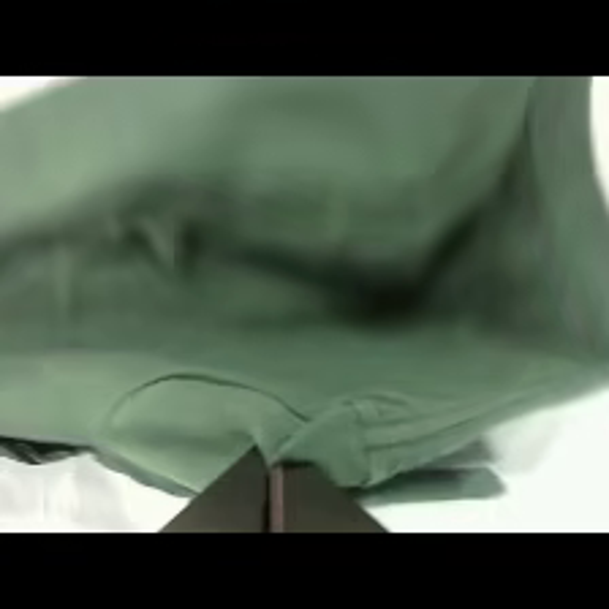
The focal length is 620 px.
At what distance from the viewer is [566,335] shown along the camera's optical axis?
0.904 ft

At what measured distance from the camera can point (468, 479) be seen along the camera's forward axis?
0.297 meters

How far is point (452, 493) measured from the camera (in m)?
0.301

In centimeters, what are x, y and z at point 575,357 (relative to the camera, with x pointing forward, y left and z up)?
(27.3, -13.6, -0.8)

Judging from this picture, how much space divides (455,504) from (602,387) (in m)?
0.086

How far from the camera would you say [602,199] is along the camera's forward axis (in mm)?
263

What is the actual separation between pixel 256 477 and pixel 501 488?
172 millimetres

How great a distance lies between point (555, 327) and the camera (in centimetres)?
27.8

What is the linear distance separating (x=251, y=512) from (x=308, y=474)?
0.028 metres

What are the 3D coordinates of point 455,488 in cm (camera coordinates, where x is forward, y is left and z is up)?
(30.0, -9.2, -7.2)

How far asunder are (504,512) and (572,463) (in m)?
0.039

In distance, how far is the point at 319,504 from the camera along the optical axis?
14.5 cm

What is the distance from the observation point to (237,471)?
0.166 meters

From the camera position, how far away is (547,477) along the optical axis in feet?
0.919

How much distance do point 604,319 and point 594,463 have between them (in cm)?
6.2

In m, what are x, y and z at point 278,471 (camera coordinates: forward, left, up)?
(0.172, -0.004, -0.037)

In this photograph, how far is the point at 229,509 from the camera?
14.2cm
